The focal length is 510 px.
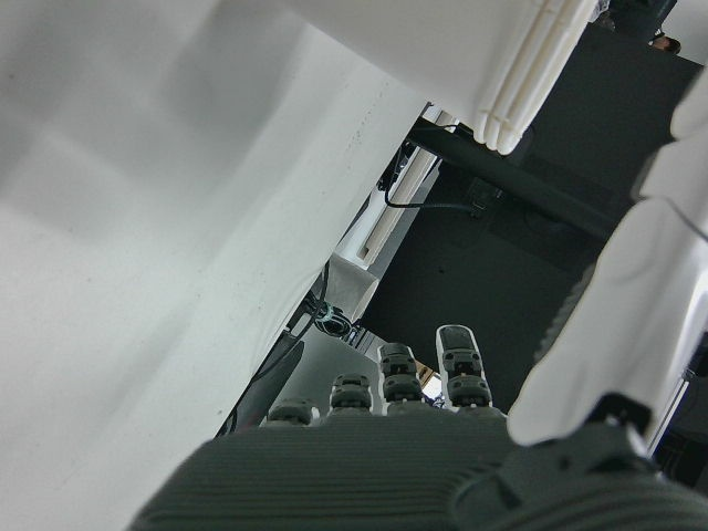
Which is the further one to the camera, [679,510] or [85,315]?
[85,315]

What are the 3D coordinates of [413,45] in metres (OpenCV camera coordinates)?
(0.020, -0.079, 0.181)

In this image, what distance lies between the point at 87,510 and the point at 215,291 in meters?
0.159

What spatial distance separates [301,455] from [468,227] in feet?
2.114

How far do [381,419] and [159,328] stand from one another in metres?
0.205

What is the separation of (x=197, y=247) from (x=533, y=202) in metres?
0.467

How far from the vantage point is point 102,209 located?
193 mm

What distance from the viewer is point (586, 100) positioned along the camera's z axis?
0.688 meters

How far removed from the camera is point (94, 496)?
1.042ft

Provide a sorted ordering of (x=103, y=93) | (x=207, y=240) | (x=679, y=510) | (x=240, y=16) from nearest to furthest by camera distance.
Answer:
(x=679, y=510)
(x=103, y=93)
(x=240, y=16)
(x=207, y=240)

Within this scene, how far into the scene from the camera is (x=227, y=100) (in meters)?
0.227

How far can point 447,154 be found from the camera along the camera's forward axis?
0.632m

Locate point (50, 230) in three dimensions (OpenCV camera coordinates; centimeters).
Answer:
(-10.5, -1.3, 17.5)

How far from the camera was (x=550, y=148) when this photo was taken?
2.271 feet

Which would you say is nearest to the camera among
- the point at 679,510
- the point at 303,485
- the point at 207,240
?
the point at 679,510

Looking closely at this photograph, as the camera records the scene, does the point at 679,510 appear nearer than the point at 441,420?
Yes

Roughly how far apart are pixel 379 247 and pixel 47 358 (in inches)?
33.95

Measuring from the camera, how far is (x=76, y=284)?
202 millimetres

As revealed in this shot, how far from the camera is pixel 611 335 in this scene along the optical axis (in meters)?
0.085

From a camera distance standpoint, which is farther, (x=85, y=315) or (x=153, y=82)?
(x=85, y=315)

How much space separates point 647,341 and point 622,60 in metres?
0.737

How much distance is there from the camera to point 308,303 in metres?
0.613

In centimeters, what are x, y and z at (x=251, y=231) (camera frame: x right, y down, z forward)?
(-6.5, -2.3, 31.9)
